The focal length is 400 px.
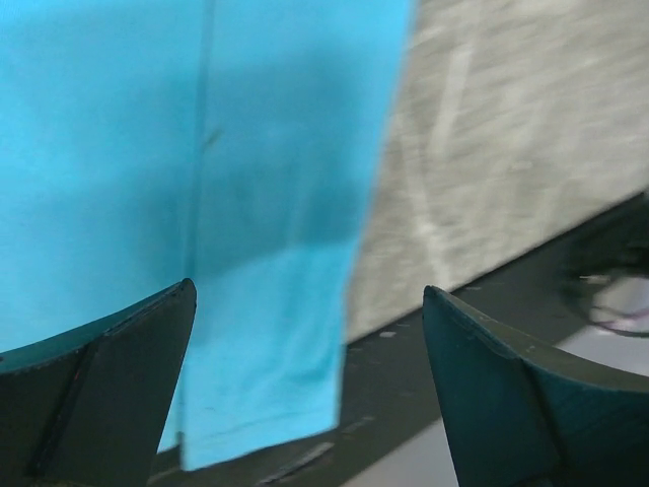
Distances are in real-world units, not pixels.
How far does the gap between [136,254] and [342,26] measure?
0.138m

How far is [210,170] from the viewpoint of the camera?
0.571ft

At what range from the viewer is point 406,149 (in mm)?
223

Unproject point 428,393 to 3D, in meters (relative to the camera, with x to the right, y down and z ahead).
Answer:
(0.082, 0.115, 0.309)

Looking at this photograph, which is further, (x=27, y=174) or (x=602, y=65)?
(x=602, y=65)

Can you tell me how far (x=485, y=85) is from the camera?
0.763 ft

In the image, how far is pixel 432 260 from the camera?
0.870 feet

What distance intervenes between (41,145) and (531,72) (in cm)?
26.6

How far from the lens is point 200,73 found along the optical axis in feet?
0.527

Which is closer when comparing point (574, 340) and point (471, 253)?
point (471, 253)

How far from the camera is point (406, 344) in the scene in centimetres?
27.9

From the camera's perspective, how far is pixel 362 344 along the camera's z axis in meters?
0.261

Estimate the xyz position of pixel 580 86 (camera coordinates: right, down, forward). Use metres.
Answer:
(0.179, -0.110, 0.272)

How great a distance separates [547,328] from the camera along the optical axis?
14.26 inches

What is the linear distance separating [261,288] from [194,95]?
0.098m

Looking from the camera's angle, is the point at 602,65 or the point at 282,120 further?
the point at 602,65

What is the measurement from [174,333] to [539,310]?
0.323 metres

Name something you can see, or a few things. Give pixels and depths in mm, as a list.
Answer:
- cloth (203, 183): 174 mm
